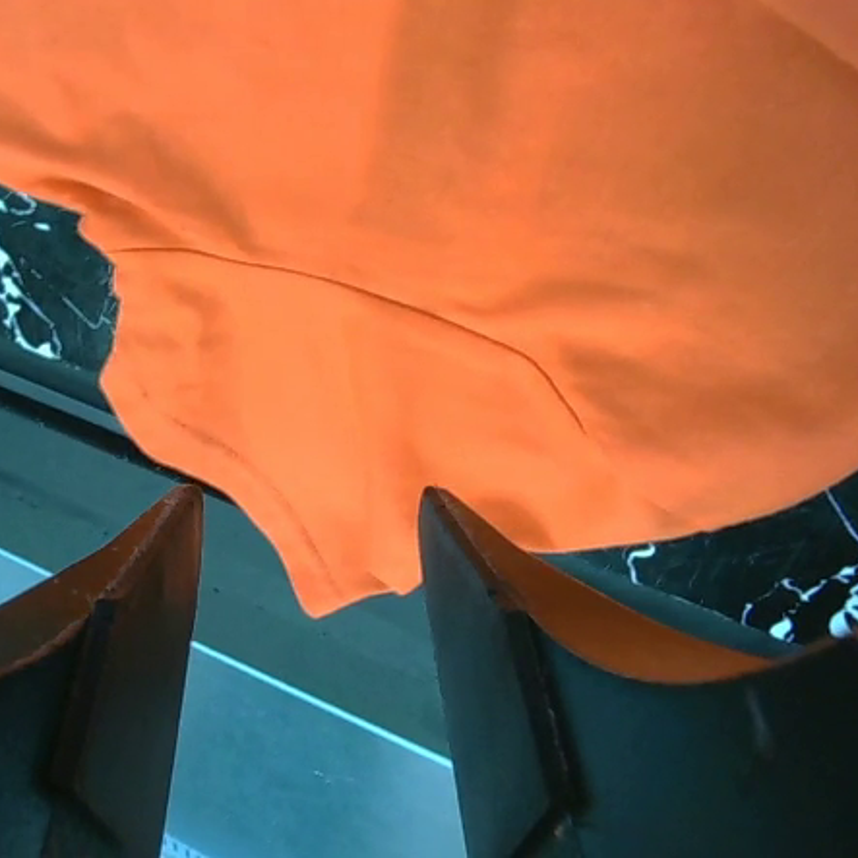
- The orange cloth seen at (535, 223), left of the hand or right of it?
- Aligning the TCP with the orange cloth requires a shift to the right.
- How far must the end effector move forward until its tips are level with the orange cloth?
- The gripper's remaining advance to be level with the orange cloth is 3 in.
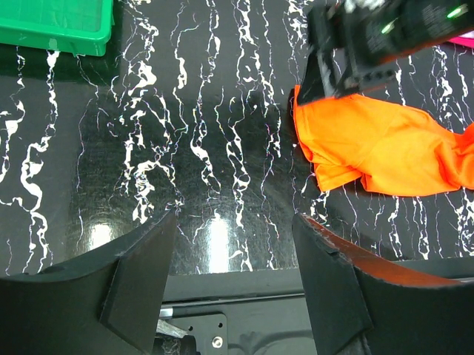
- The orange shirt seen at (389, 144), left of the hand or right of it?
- Aligning the TCP with the orange shirt requires a shift to the right.
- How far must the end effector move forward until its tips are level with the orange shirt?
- The gripper's remaining advance to be level with the orange shirt is 11 in.
